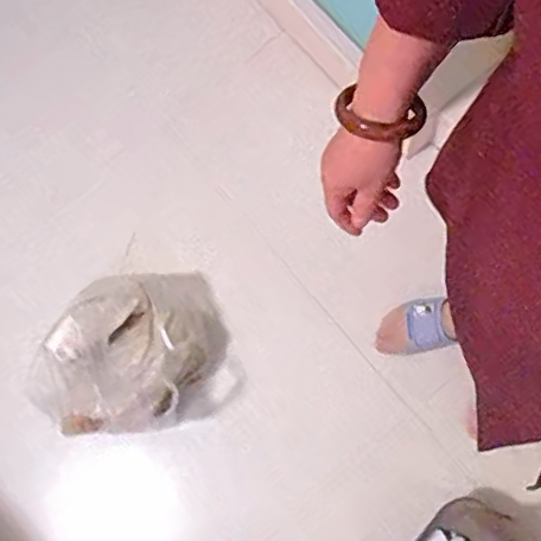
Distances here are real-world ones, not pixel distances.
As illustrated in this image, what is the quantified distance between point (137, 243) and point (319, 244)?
37.2 centimetres

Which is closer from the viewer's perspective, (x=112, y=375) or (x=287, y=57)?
(x=112, y=375)

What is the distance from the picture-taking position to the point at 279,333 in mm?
1329

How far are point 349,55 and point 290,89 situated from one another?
5.86 inches

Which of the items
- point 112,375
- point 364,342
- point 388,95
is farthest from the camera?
point 364,342

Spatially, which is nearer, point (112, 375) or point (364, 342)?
point (112, 375)

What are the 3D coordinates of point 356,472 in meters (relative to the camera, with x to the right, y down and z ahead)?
(0.167, 0.391, 1.298)

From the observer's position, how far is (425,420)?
51.12 inches

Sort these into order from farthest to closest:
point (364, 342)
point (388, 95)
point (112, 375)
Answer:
point (364, 342), point (112, 375), point (388, 95)

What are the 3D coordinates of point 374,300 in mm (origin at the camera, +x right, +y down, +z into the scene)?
(209, 61, 1352)

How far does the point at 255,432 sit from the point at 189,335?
22.9cm

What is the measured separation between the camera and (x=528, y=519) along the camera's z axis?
1.150 metres

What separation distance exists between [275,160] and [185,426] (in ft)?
1.925

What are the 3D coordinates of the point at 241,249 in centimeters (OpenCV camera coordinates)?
(-5.7, -4.2, 141.0)

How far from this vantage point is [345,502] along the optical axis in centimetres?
128.3

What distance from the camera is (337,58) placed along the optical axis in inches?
57.03

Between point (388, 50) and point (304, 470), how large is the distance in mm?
992

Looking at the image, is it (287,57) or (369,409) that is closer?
(369,409)

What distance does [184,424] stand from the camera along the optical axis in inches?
50.80

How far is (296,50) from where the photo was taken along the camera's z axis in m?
1.447

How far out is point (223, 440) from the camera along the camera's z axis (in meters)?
1.298

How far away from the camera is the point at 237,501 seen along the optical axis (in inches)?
50.47

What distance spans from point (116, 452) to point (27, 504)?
7.58 inches
